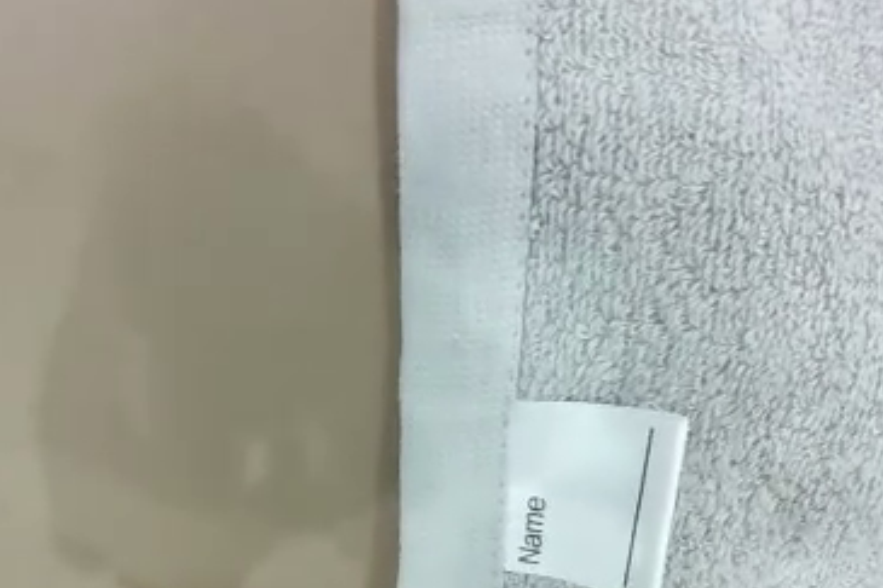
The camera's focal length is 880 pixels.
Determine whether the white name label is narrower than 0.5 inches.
nope
